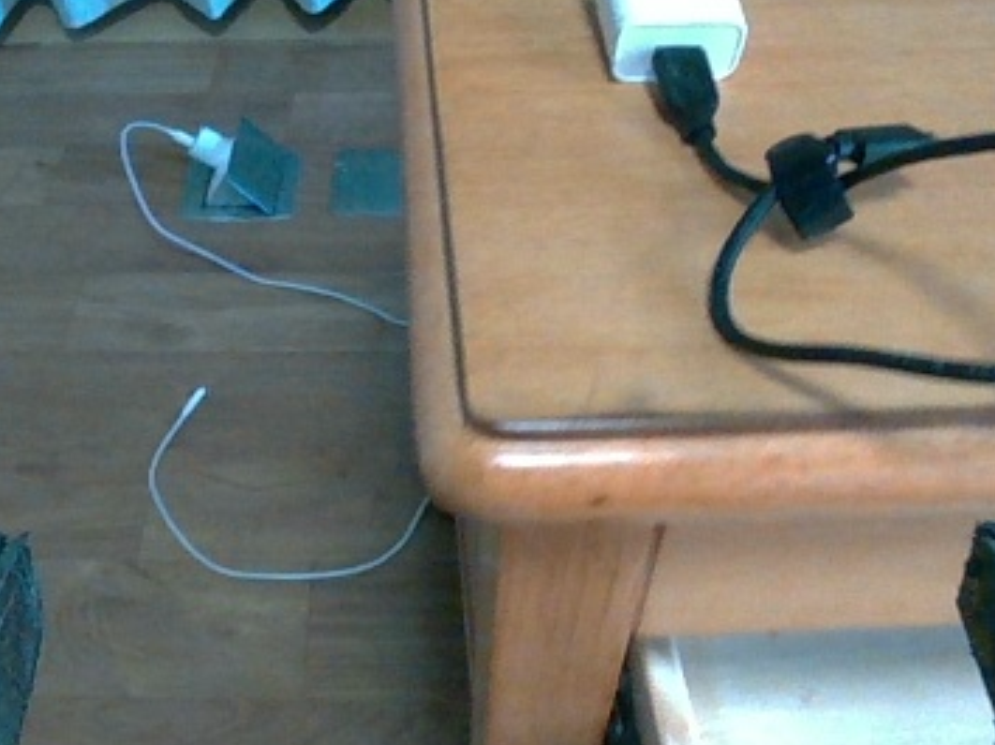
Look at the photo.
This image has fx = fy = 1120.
Operator: How far sideways must you move the gripper to be aligned with the charger at [670, 1]?
Robot: right 78 mm
Operator: Determine the axial distance between the fingertips and the charger at [670, 1].
Robot: 253 mm
